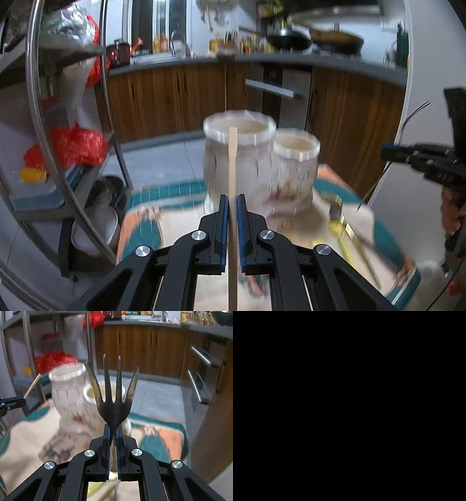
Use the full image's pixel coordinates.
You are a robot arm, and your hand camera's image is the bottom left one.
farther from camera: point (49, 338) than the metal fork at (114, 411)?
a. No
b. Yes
b
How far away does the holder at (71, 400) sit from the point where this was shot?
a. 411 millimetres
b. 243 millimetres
b
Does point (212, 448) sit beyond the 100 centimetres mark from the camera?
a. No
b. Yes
a
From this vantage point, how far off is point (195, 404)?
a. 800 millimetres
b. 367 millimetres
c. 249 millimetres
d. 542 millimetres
a
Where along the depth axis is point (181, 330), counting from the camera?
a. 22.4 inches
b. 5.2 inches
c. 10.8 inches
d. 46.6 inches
d
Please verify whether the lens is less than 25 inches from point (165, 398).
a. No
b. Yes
a
